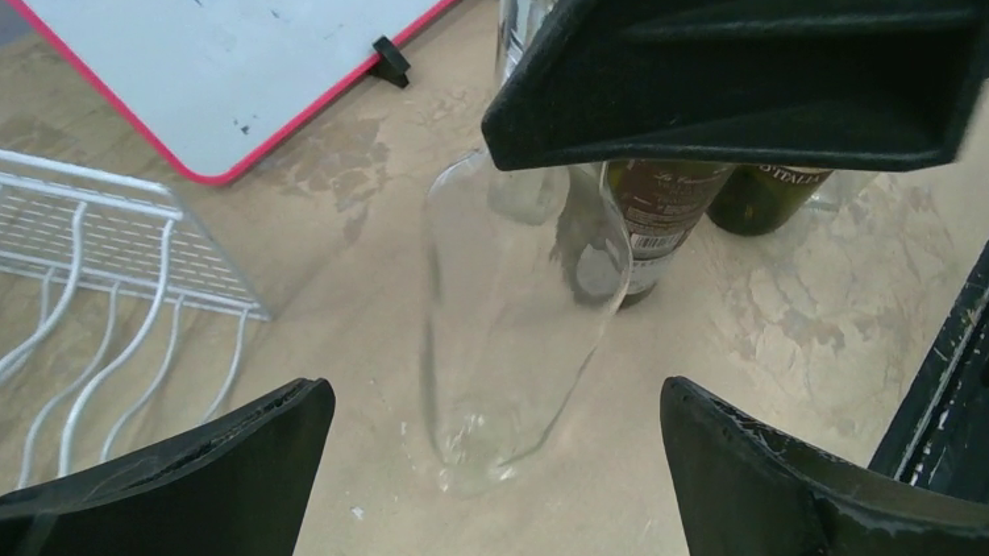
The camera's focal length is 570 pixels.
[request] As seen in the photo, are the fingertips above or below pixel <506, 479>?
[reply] above
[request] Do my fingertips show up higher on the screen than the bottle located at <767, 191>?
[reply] no
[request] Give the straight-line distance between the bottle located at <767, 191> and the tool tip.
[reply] 314 mm
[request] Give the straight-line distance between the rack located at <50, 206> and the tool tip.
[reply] 266 mm
